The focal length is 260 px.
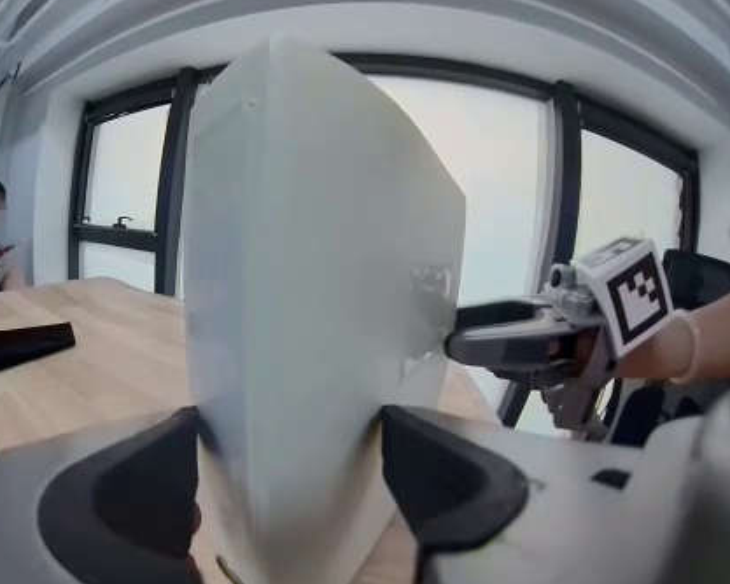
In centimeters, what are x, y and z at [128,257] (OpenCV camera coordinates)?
(-130.3, -18.4, 109.4)

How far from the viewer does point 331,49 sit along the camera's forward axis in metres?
0.841

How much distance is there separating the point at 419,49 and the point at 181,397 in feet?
4.321

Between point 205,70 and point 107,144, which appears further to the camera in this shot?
point 107,144

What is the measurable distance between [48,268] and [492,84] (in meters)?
2.582

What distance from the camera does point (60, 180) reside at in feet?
2.790

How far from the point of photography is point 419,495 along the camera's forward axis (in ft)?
0.235

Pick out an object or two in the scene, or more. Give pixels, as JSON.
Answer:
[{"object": "box", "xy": [315, 357]}]

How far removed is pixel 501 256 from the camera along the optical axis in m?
1.051

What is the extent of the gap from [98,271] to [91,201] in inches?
19.08

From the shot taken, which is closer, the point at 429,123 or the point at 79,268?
the point at 429,123

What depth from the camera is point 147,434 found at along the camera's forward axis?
5.0 centimetres

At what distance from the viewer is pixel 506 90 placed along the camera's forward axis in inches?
36.42

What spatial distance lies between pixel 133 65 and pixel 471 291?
1873 mm

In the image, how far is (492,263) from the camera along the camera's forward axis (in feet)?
3.472

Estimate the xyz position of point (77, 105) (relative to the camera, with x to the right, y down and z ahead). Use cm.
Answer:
(-170.7, -119.7, 79.3)

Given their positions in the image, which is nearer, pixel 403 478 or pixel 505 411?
pixel 403 478

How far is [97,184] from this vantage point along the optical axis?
104.5cm
